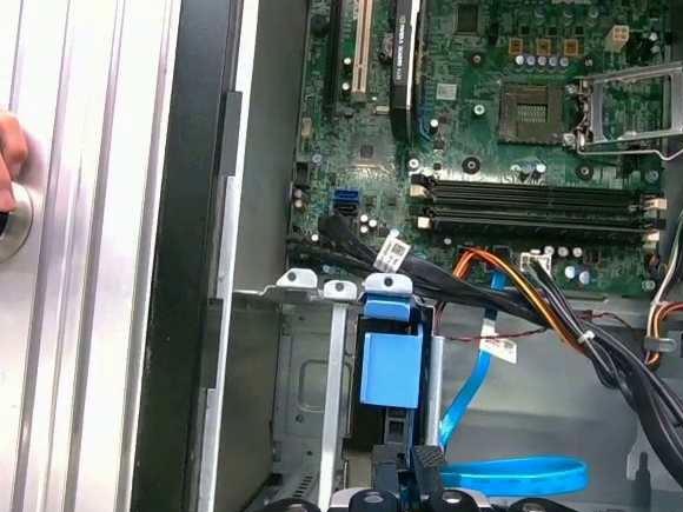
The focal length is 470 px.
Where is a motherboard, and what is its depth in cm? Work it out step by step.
Pixel: (445, 108)
Edge pixels: (300, 135), (661, 148)
Size in pixels = √((661 − 300)² + (148 − 135)²) = 361 px
Physical size ≈ 23.5 cm
Distance from the camera = focal length × physical size ÷ size in pixels = 470 × 23.5 ÷ 361 = 30.6 cm
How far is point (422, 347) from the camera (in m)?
0.177
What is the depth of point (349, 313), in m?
0.180
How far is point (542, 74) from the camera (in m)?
0.314
